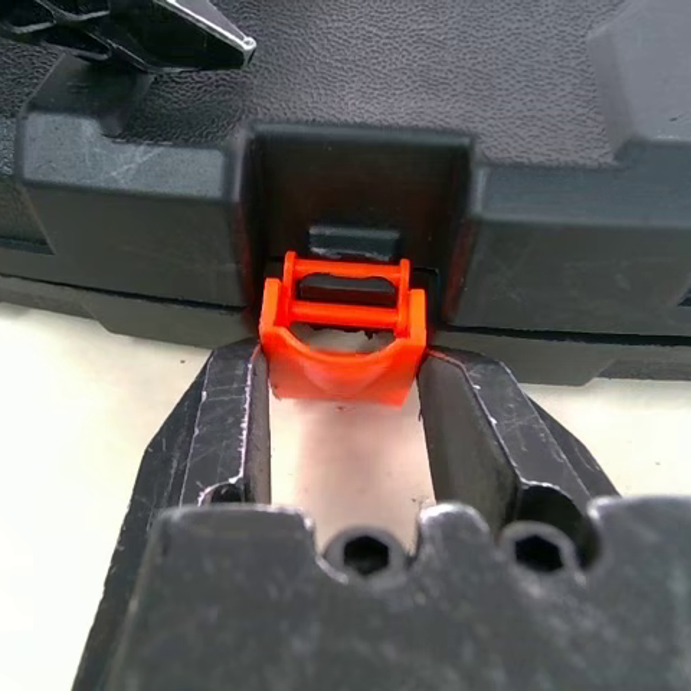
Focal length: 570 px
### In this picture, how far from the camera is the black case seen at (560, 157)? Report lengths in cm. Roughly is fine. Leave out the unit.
8

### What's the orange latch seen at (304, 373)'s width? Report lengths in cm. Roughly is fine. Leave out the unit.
3

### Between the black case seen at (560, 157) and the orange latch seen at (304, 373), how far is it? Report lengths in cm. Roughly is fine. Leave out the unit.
5

